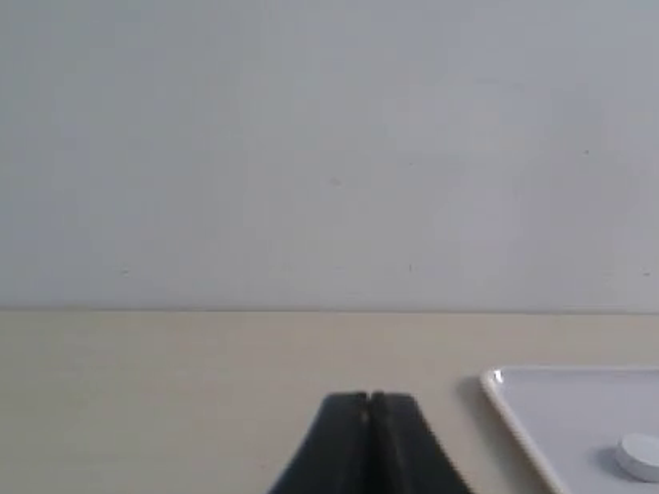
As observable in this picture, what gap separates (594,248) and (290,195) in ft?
0.97

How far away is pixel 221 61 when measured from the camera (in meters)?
0.61

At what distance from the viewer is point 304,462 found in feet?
0.31

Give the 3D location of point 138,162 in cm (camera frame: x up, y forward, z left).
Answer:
(6.8, 63.8, 15.2)

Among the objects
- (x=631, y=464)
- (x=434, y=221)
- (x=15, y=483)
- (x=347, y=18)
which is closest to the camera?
(x=15, y=483)

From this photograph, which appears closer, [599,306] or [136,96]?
[136,96]

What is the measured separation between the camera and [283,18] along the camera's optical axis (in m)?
0.61

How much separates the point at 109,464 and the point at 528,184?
1.374 feet

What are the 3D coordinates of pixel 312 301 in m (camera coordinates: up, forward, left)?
(-0.050, 0.718, 0.015)

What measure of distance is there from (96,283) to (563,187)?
418mm

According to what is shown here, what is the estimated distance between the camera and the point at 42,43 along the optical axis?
1.935 ft

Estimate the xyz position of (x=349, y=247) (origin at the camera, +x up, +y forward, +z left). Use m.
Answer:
(0.000, 0.699, -0.018)

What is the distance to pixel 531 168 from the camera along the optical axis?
69.2 centimetres

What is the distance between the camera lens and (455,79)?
646 mm

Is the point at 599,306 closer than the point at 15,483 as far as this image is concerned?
No

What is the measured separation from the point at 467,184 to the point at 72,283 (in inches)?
13.71

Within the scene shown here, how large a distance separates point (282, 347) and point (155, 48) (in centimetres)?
25.8

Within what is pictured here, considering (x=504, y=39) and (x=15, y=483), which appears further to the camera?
(x=504, y=39)

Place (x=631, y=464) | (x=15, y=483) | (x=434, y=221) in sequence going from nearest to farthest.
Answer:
(x=15, y=483) < (x=631, y=464) < (x=434, y=221)

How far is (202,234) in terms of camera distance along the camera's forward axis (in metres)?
0.67

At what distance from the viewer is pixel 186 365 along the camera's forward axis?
2.032ft

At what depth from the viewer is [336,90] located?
0.64 m

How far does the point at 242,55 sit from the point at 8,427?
0.31 meters
